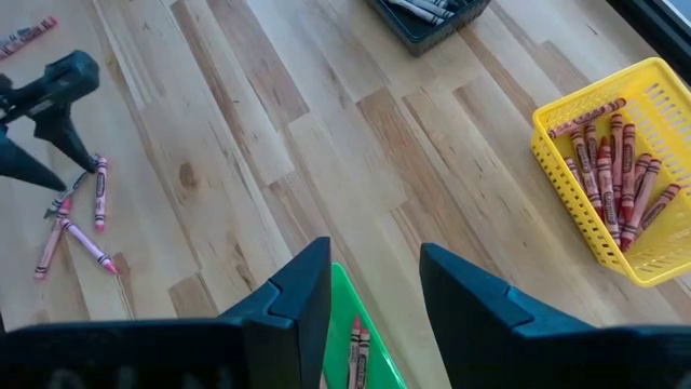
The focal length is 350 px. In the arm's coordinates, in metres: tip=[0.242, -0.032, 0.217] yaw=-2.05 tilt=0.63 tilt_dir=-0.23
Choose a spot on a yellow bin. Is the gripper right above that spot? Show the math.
Yellow bin: at (655, 259)
Where the gripper would land: (407, 275)
Gap right in the picture ≈ 0.194 m
Gap up in the picture ≈ 0.009 m
Picture right, in the arm's axes = (cos(yaw), sin(yaw)) = (cos(-2.05), sin(-2.05)) = (-0.461, -0.887)
Picture up, in the arm's axes = (-sin(yaw), cos(yaw)) = (0.887, -0.461)
Move = gap right × picture right + gap up × picture up = 0.194 × (-0.461, -0.887) + 0.009 × (0.887, -0.461) = (-0.081, -0.176) m
New position = tip + move = (0.242, -0.032) + (-0.081, -0.176) = (0.161, -0.208) m
Distance to move = √((-0.081)² + (-0.176)²) = 0.194 m
Lined up (within 0.02 m)? 0.194 ≥ 0.02, so no
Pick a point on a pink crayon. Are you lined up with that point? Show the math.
Pink crayon: at (104, 259)
Where the gripper would land: (407, 275)
Gap right in the picture ≈ -0.319 m
Gap up in the picture ≈ 0.016 m
Picture right, in the arm's axes = (cos(yaw), sin(yaw)) = (cos(-2.05), sin(-2.05)) = (-0.461, -0.887)
Picture up, in the arm's axes = (-sin(yaw), cos(yaw)) = (0.887, -0.461)
Move = gap right × picture right + gap up × picture up = -0.319 × (-0.461, -0.887) + 0.016 × (0.887, -0.461) = (0.161, 0.276) m
New position = tip + move = (0.242, -0.032) + (0.161, 0.276) = (0.403, 0.244) m
Distance to move = √(0.161² + 0.276²) = 0.320 m
Lined up (within 0.02 m)? 0.320 ≥ 0.02, so no
